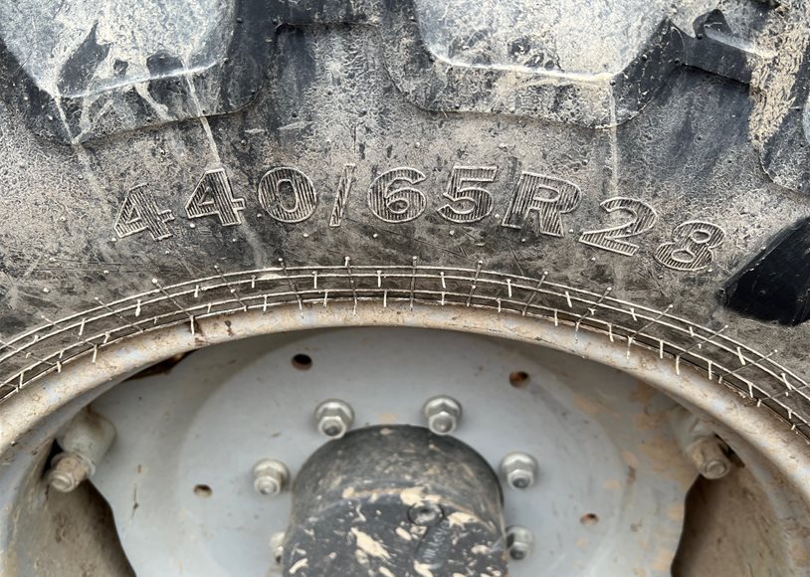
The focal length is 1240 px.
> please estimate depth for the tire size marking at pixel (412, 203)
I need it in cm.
96.6 centimetres
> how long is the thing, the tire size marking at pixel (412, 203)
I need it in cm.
46.0 centimetres
